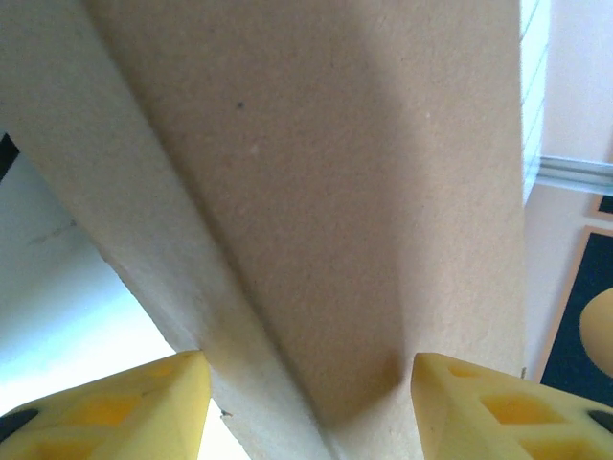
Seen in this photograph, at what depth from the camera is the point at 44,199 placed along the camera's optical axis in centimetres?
8.8

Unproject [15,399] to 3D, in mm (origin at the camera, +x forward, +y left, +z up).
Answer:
(95, 73, -42)

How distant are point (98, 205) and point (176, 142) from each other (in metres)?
0.038

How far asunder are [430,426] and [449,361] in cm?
1.5

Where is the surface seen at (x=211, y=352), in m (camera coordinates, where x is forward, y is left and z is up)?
(0.093, 0.023, -0.030)

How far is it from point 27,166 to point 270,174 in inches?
2.43

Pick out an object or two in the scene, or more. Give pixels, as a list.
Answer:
- paper box (316, 192)

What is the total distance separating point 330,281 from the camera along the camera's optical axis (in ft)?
0.243

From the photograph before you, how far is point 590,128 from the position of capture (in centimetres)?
61.9

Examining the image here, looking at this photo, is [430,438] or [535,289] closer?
[430,438]

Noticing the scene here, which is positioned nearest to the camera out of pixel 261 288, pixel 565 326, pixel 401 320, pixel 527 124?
pixel 261 288

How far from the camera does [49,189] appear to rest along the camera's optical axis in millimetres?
89

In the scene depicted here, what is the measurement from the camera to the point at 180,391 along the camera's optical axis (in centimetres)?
7.4

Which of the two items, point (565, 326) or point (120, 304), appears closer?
point (120, 304)

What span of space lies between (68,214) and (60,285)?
0.062ft

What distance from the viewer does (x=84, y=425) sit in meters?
0.061

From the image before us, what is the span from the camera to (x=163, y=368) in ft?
0.265

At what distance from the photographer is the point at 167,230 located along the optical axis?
0.063 meters
